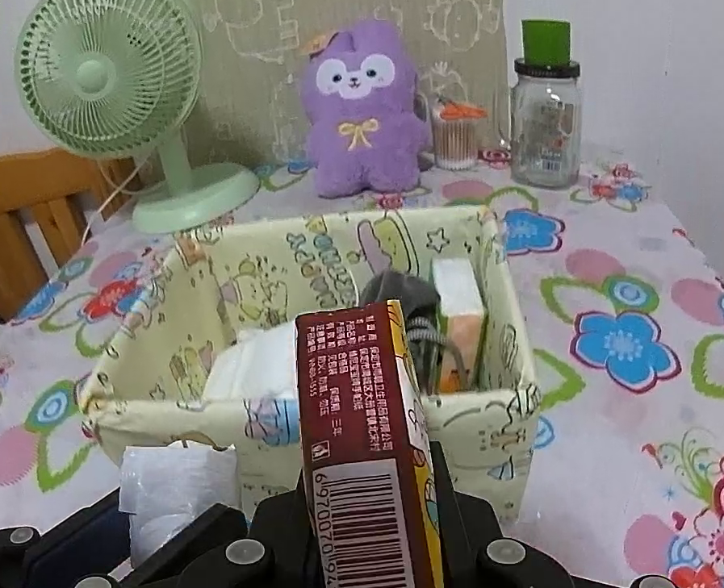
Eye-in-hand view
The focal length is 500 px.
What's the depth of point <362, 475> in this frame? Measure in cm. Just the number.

7.9

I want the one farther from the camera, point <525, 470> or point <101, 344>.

point <101, 344>

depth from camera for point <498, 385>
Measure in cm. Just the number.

21.5

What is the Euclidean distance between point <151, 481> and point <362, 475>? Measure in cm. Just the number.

7.0

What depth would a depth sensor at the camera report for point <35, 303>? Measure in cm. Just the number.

47.8

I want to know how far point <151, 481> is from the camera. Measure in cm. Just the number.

11.7

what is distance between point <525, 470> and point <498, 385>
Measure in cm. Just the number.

4.1

